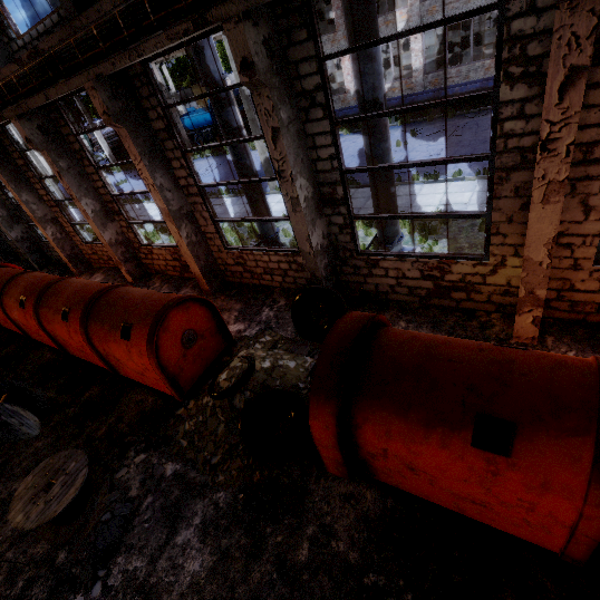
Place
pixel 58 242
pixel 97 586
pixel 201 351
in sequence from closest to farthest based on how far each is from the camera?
pixel 97 586, pixel 201 351, pixel 58 242

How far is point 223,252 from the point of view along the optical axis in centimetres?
1148

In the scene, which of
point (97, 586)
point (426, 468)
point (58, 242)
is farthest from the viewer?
point (58, 242)

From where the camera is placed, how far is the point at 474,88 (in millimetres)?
20389

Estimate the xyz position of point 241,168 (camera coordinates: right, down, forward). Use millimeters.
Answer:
(-1700, -3711, 10263)

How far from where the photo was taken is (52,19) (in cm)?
883

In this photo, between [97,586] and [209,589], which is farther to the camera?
[97,586]

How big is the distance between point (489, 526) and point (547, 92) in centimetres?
581

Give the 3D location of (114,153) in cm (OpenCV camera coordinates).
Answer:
(-2294, -1796, 4361)

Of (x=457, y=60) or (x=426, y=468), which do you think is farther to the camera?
(x=457, y=60)

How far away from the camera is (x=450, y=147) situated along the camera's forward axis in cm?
1774

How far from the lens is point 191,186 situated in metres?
10.3

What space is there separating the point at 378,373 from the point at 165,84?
6749 centimetres

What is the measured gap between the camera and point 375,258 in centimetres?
875

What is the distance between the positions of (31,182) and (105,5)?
11095mm

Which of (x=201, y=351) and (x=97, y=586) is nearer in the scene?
(x=97, y=586)

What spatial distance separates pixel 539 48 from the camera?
521cm

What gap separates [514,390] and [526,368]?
1.21 ft

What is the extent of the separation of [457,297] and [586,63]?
4.71m

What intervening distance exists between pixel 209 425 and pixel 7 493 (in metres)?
4.98

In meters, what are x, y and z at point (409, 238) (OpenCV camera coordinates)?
(3.67, -2.07, 12.37)

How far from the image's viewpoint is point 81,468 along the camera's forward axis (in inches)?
265

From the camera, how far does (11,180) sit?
1420cm
